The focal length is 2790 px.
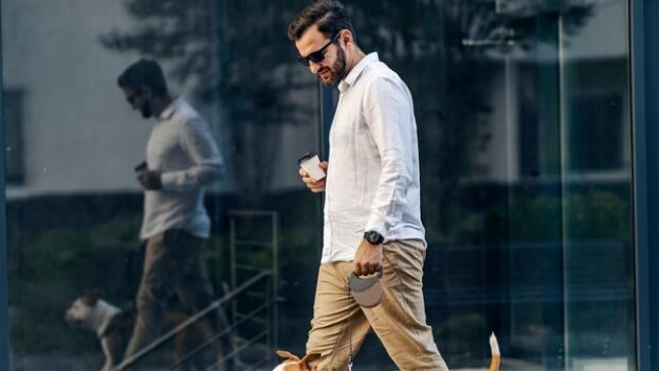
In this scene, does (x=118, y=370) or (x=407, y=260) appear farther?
(x=118, y=370)

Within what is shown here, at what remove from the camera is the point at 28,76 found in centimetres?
1410

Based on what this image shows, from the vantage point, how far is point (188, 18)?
561 inches

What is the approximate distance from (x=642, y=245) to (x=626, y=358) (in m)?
0.62

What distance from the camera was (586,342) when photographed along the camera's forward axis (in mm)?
14768

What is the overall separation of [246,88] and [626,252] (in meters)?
2.17

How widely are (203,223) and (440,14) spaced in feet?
5.53

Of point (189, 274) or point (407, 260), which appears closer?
point (407, 260)

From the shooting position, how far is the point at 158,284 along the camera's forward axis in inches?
584

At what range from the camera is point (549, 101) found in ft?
50.1

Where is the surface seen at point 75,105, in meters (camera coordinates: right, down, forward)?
(-1.31, -0.42, 14.46)

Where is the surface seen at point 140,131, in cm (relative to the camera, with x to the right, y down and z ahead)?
(-99, -29, 1465)

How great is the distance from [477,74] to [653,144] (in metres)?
1.50

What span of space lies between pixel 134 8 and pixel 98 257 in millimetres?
1369

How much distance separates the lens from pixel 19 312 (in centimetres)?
1412

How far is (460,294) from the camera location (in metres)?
15.3

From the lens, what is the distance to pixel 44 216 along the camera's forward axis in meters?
14.2

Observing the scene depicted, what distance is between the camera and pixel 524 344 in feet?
49.7

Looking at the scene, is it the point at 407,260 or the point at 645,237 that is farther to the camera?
the point at 645,237

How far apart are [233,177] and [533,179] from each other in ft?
5.64

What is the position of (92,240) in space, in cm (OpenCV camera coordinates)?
(-124, 29, 1456)
